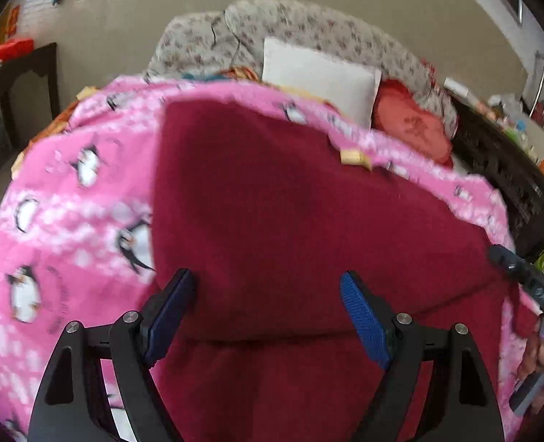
the red heart cushion at pixel (410,125) further than 100 centimetres from cam
Yes or no? no
Which object, the floral quilt at pixel (306,28) or the dark red garment at pixel (288,212), has more distance to the camera? floral quilt
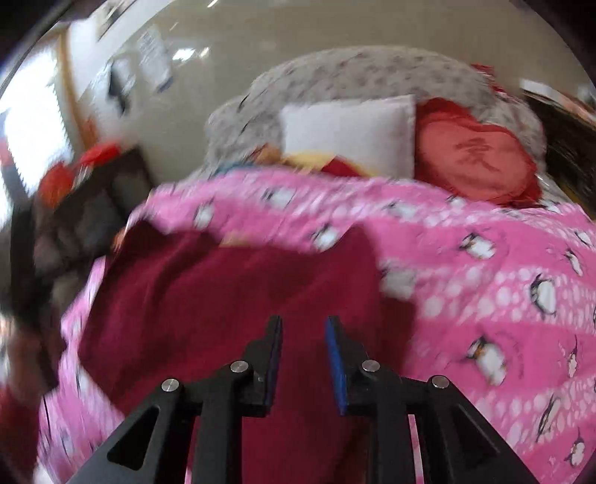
the garment at pixel (223,290) further than 27 centimetres from cam
Yes or no? no
Which object, the spot at pixel (275,247) or the spot at pixel (282,429), has more distance to the camera? spot at pixel (275,247)
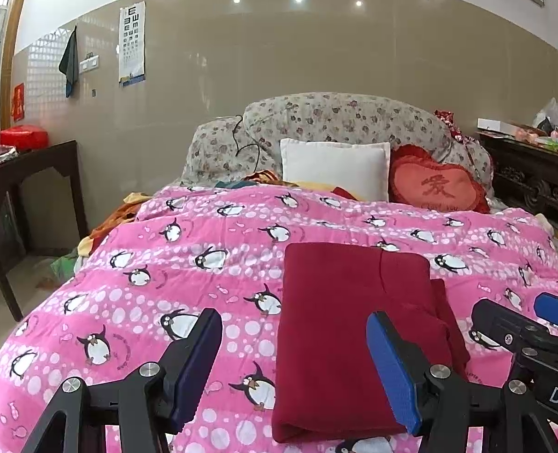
the dark red garment at pixel (343,338) further than 9 centimetres from cam
Yes or no? yes
Which object, the spot at pixel (79,189) or the pink penguin quilt at pixel (186,278), has more distance to the camera? spot at pixel (79,189)
